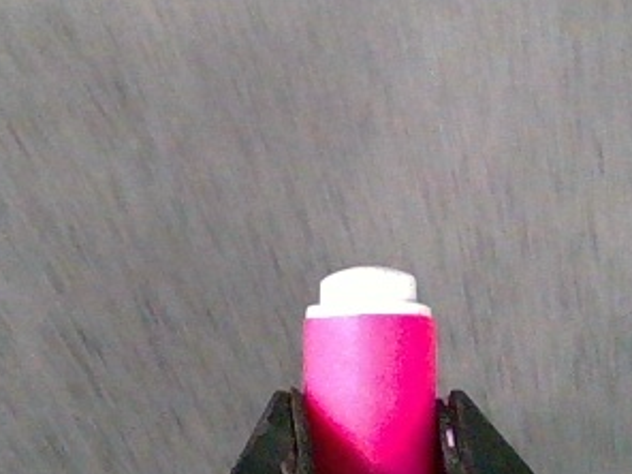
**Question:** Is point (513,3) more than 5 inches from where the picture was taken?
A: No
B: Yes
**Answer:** B

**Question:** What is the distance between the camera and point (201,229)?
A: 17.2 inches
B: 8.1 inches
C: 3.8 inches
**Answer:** B

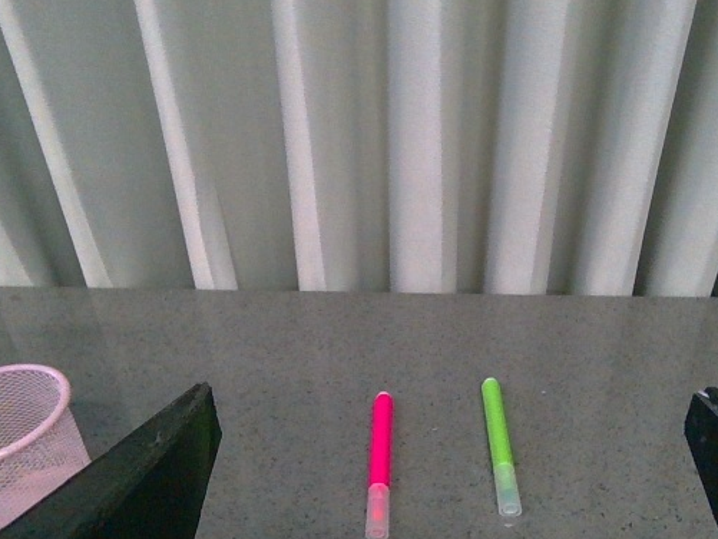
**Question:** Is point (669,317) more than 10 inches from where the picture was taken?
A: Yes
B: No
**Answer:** A

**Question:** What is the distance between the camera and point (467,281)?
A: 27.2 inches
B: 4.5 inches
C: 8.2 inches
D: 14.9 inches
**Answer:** A

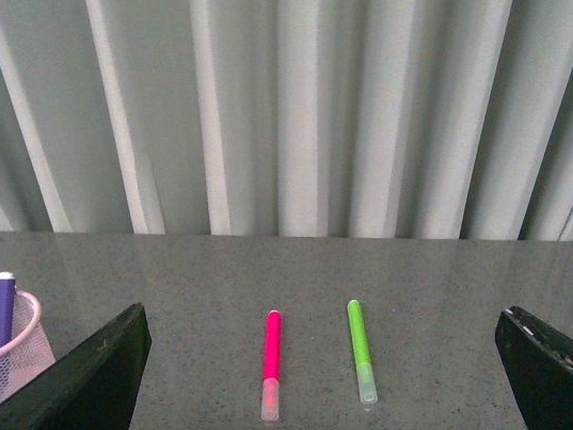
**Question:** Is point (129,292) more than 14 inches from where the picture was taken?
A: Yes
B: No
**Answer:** A

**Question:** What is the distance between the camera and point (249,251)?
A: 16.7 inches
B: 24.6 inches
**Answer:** B

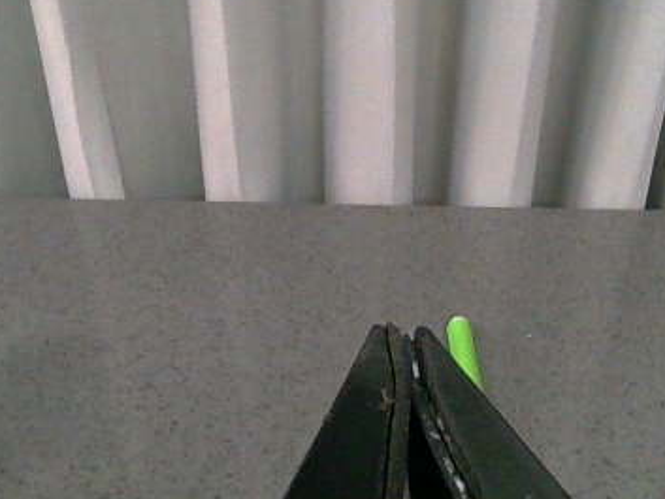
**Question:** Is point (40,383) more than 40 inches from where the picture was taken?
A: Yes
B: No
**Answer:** B

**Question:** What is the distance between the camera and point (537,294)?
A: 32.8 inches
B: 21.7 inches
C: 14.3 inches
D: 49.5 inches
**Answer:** B

